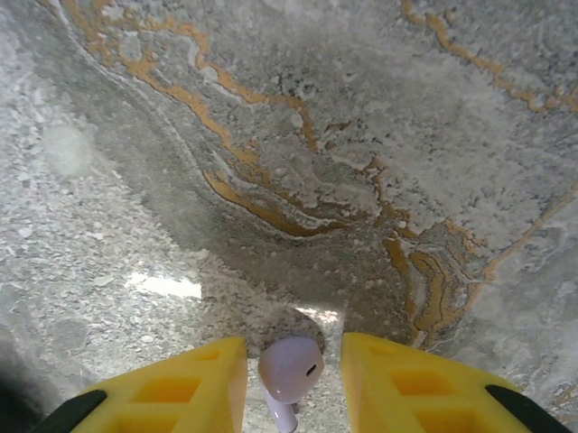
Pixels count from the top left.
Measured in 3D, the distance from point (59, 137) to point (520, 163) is 102 millimetres.
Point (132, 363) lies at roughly 103 millimetres from the camera.
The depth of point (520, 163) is 73 millimetres.
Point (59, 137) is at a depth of 81 millimetres.
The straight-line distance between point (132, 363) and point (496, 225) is 104 millimetres.
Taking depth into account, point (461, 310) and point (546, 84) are 53 millimetres apart.
